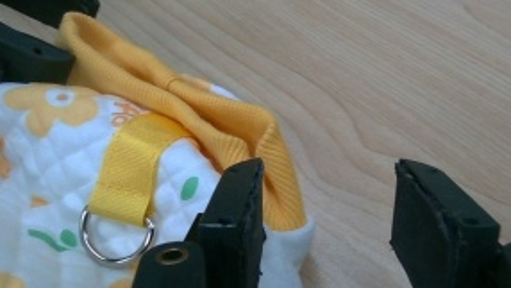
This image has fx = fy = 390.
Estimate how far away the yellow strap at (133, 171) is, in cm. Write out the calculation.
True span ≈ 3.7 cm
Edge pixels: (109, 219), (162, 116)
Apparent span = √((162 − 109)² + (219 − 116)²) = 116 px
Depth = focal length × true span ÷ apparent span = 390 × 3.7 ÷ 116 = 12.4 cm
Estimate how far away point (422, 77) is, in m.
0.19
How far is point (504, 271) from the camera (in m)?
0.07
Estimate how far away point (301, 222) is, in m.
0.12
